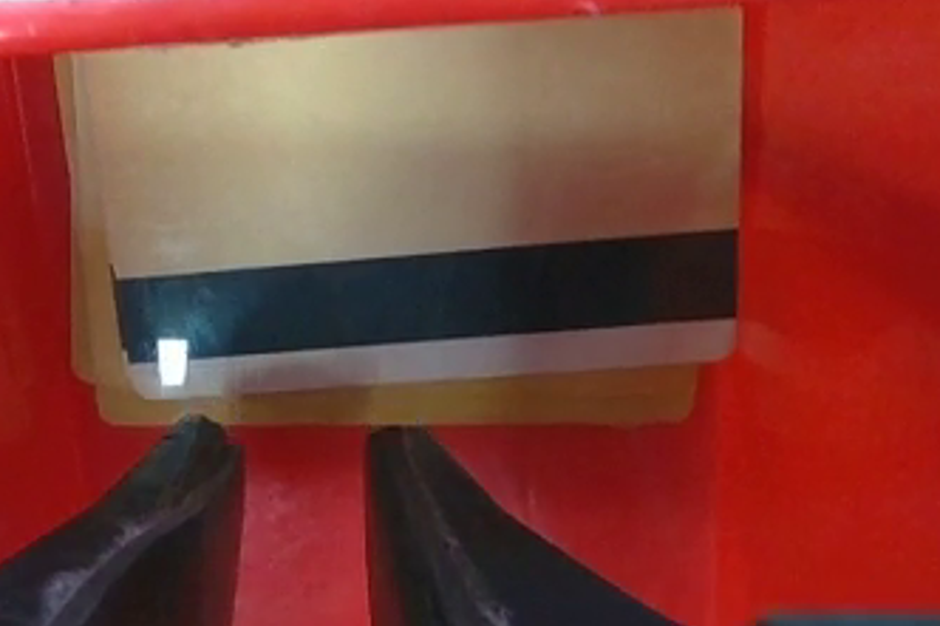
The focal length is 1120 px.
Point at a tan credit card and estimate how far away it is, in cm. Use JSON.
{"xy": [468, 211], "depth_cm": 15.2}
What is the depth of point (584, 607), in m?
0.081
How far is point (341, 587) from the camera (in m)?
0.178
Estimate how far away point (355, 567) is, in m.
0.177
